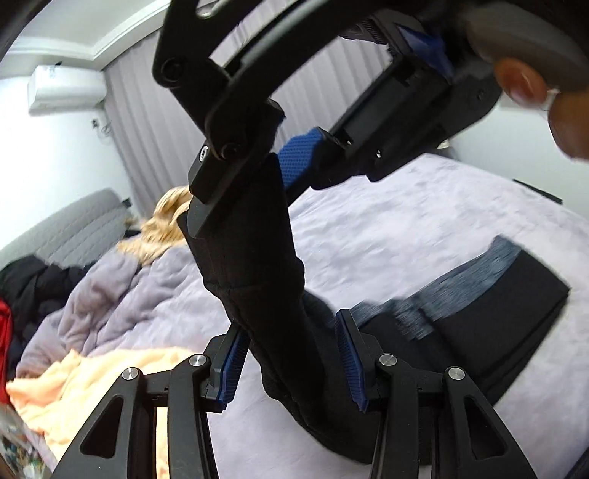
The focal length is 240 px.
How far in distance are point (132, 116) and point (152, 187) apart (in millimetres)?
735

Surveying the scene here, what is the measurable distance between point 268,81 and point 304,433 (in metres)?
0.277

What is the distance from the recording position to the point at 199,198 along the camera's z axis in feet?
0.253

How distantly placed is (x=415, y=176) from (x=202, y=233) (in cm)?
81.7

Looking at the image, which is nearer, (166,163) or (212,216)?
(212,216)

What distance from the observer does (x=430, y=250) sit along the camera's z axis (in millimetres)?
371

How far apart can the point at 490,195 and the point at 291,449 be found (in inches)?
25.94

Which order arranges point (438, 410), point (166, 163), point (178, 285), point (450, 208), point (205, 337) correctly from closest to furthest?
point (438, 410) < point (205, 337) < point (450, 208) < point (178, 285) < point (166, 163)

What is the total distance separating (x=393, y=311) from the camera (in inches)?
10.54

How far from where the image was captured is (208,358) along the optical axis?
7.6 centimetres

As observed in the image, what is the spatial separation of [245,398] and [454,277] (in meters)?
0.314

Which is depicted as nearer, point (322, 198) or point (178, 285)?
point (178, 285)

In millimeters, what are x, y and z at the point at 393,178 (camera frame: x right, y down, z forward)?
(349, -219, 766)

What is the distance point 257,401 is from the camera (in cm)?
23.7

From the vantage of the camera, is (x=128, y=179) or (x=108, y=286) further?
(x=128, y=179)

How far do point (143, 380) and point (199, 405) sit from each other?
27mm

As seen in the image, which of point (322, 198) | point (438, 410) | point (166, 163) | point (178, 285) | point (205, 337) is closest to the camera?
point (438, 410)

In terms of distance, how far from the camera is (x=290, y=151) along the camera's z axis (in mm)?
83

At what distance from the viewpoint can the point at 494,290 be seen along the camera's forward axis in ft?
0.699

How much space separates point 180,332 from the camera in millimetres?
402

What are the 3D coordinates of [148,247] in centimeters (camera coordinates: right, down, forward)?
(-50.9, 2.1, 71.2)

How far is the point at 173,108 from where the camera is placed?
1582mm

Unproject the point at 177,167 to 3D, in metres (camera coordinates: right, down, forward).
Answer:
(-1.020, -0.646, 1.820)
